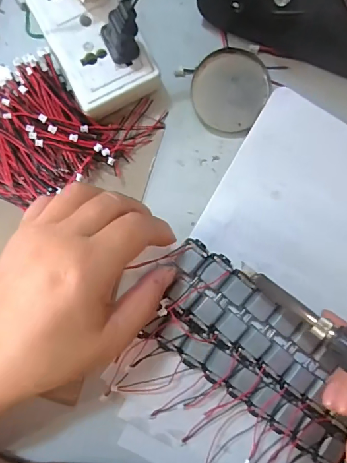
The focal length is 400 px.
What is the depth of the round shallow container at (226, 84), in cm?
28.5
